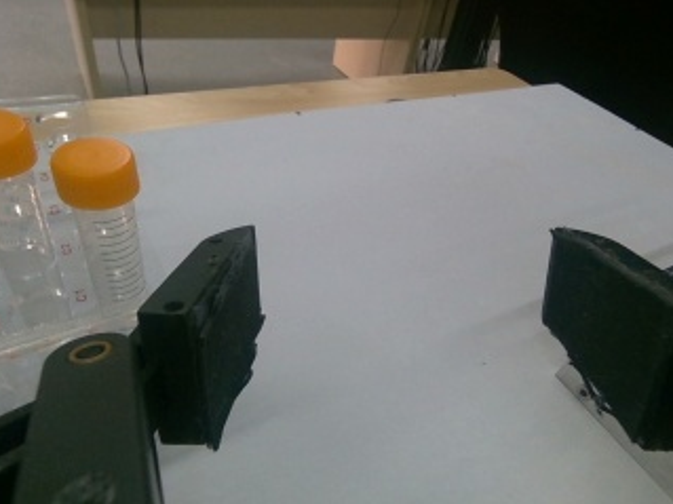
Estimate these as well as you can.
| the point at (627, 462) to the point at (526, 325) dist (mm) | 85 |
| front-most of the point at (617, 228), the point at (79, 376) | point at (79, 376) |
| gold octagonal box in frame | Nope. |
